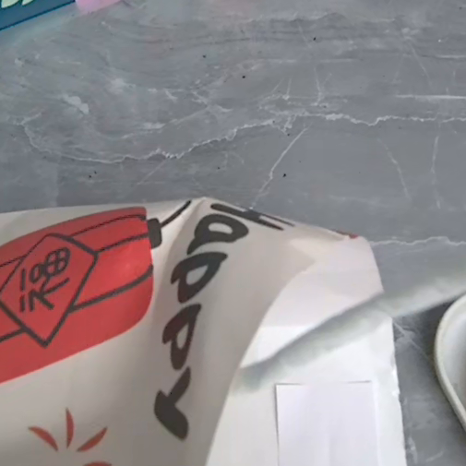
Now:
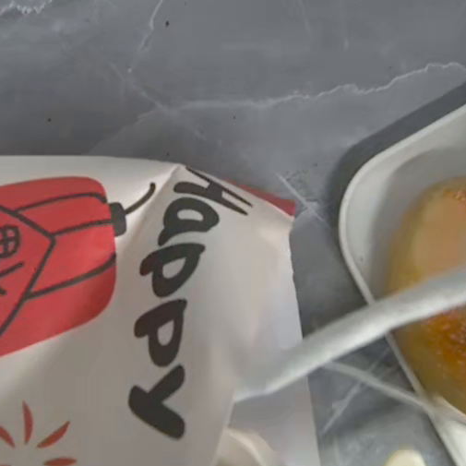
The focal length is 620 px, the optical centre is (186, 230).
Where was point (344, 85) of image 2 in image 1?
[437, 236]
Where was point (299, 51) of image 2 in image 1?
[396, 206]
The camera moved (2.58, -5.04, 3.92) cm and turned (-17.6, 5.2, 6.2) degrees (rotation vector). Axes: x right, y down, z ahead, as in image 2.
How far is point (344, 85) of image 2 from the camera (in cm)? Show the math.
In image 1: (437, 236)
Lens distortion: small, but non-square pixels can throw off triangulation
Depth ≈ 29.9 cm
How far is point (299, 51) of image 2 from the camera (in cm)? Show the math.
In image 1: (396, 206)
Lens distortion: small, but non-square pixels can throw off triangulation
Depth ≈ 30.5 cm
